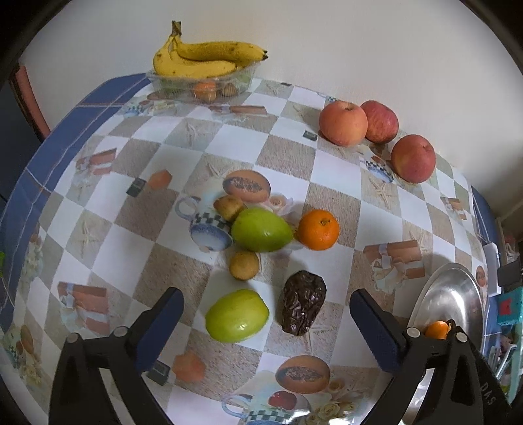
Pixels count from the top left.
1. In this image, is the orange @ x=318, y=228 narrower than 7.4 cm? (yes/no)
yes
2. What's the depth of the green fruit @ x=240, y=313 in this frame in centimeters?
13.3 cm, roughly.
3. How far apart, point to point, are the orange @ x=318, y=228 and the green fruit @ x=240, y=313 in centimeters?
About 9.7 cm.
